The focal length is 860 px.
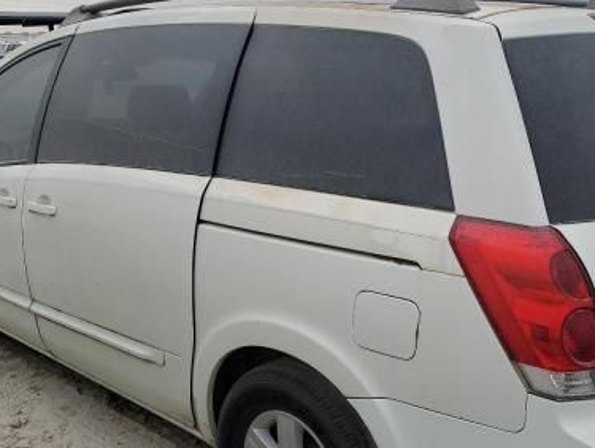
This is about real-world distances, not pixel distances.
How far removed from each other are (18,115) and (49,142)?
41 cm

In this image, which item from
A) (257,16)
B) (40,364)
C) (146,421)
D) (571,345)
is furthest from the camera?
(40,364)

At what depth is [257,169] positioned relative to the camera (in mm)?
2653

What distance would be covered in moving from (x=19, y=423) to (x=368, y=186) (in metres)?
2.30

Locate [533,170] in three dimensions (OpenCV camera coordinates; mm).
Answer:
(577, -130, 2068)

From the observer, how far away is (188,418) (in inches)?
119

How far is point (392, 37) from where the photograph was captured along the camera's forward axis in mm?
2387

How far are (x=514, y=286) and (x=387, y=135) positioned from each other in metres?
0.58

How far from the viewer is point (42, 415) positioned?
12.9 feet

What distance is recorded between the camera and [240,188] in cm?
266

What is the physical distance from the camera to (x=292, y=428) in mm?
2541

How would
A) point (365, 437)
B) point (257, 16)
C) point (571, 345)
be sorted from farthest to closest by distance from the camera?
point (257, 16), point (365, 437), point (571, 345)

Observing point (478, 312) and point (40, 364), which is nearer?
point (478, 312)

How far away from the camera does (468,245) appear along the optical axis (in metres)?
2.05

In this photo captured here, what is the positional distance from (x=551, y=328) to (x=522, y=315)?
0.07 metres

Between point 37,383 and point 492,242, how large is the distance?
9.64 ft

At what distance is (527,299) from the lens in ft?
6.49

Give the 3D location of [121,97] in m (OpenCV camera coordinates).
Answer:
(-0.65, -0.47, 3.30)

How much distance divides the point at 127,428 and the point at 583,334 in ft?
7.74

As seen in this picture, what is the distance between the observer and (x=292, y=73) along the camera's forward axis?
104 inches

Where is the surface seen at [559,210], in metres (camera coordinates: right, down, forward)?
(0.63, -0.03, 2.05)

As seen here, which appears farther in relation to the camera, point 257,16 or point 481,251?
point 257,16

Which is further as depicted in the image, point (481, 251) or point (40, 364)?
point (40, 364)
